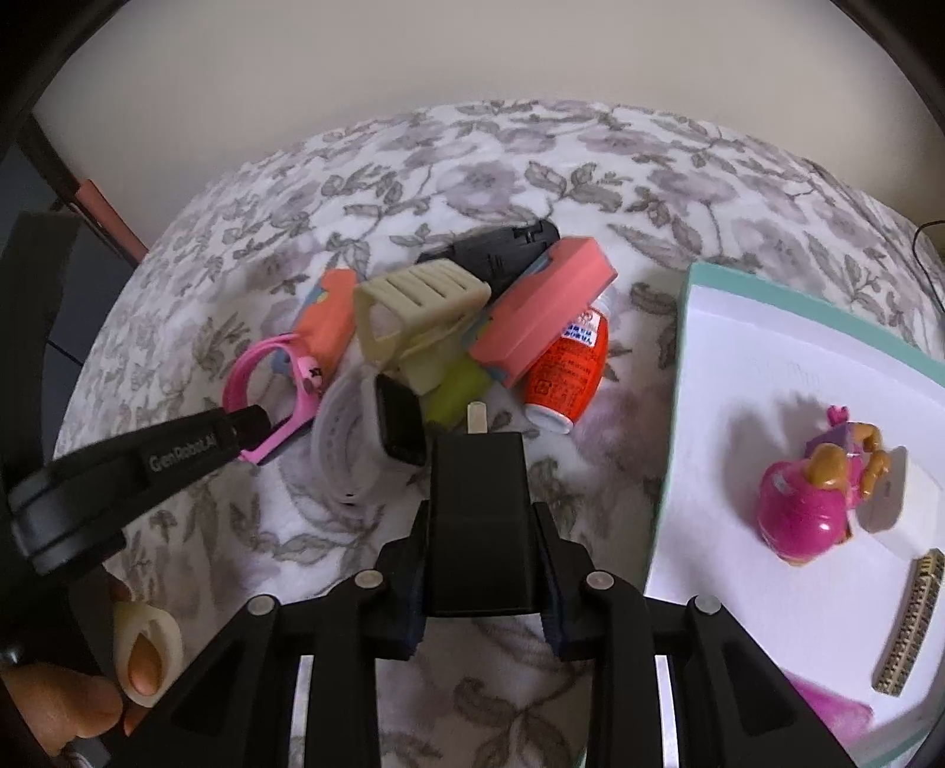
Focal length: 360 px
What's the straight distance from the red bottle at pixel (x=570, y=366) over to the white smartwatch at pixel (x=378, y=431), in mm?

77 mm

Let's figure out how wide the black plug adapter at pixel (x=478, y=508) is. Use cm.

2.9 cm

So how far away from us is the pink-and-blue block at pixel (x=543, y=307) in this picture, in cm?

13.1 cm

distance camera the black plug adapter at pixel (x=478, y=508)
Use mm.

93 mm

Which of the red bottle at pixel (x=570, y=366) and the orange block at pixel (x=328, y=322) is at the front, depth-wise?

The red bottle

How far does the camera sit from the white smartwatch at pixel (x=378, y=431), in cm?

13.0 cm

